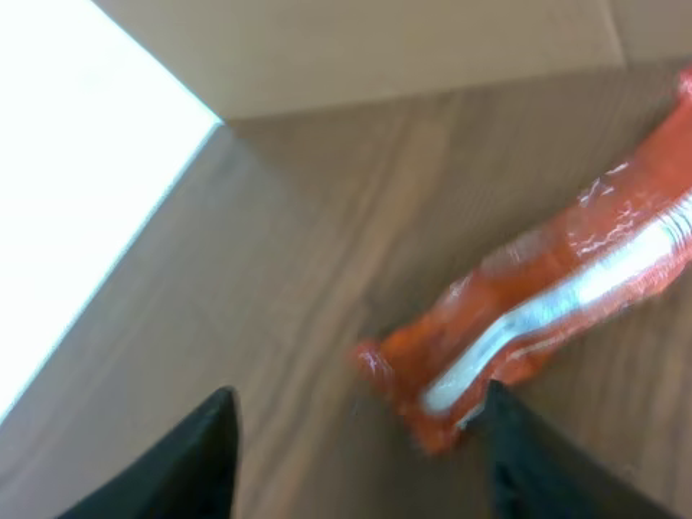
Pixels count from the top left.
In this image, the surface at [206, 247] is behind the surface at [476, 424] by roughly 23.1 cm.
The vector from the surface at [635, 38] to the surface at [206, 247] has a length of 33.8 cm.
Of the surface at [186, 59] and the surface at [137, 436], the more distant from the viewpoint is the surface at [186, 59].
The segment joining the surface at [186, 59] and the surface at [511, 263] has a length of 40.1 cm.
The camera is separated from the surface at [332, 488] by 20.4 cm.
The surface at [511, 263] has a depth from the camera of 20.5 cm.
